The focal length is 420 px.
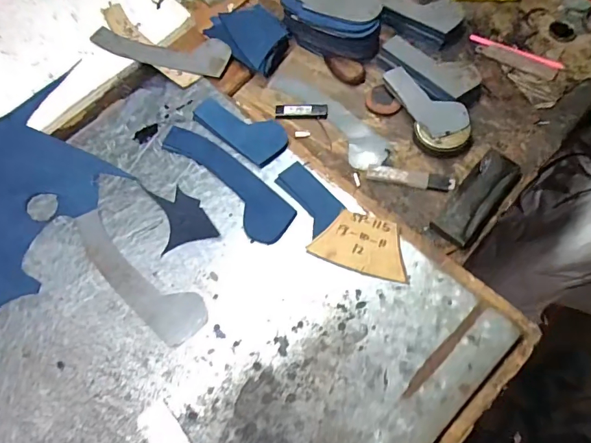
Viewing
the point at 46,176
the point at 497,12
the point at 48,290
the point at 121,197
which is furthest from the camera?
the point at 497,12

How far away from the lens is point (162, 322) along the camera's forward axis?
0.50 meters

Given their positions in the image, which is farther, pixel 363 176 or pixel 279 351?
pixel 363 176

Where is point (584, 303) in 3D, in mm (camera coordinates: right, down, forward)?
(777, 222, 1119)

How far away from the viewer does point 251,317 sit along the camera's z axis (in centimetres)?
50.0

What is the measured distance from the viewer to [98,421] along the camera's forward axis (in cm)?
45.9

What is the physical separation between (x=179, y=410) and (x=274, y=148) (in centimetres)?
35.2

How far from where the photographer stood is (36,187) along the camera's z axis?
637 millimetres

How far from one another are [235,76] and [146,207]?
0.26 meters

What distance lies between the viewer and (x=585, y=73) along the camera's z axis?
2.158ft

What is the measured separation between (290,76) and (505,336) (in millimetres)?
491

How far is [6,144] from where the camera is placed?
633 millimetres

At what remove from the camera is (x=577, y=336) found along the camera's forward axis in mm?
1301

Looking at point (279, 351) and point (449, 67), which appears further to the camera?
point (449, 67)

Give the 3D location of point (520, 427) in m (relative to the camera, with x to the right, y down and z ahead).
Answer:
(0.659, 0.602, 1.217)

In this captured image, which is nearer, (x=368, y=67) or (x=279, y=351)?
(x=279, y=351)

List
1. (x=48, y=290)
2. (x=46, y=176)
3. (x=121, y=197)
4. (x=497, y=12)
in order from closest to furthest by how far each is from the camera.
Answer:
(x=48, y=290) → (x=121, y=197) → (x=46, y=176) → (x=497, y=12)

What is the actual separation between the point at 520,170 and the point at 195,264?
463 mm

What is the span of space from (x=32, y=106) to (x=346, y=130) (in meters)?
0.48

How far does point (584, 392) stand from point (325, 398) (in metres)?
1.21

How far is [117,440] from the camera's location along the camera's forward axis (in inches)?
17.80

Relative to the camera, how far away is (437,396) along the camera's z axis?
0.44 metres

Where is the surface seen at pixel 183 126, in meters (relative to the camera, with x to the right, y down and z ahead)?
(-0.166, -0.142, 0.620)
